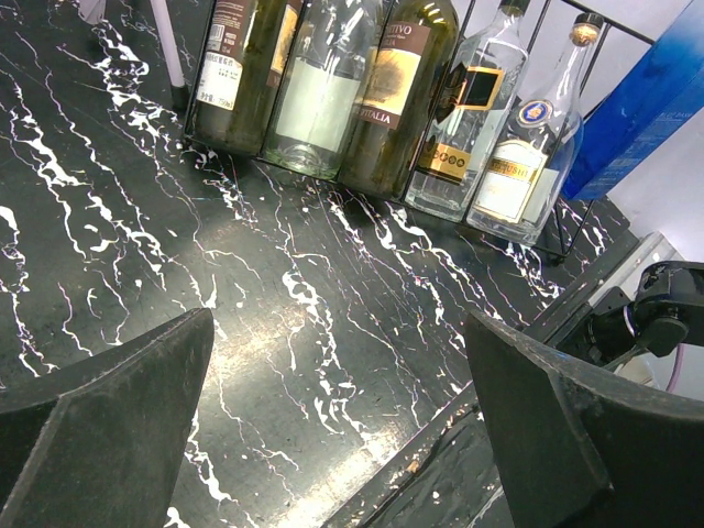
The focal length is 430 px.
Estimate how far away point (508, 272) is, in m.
0.553
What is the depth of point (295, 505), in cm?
34.8
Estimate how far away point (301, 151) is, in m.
0.457
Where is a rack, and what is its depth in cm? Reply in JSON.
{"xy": [561, 229], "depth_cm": 62.5}
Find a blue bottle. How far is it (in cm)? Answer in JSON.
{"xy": [649, 110], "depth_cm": 43.7}
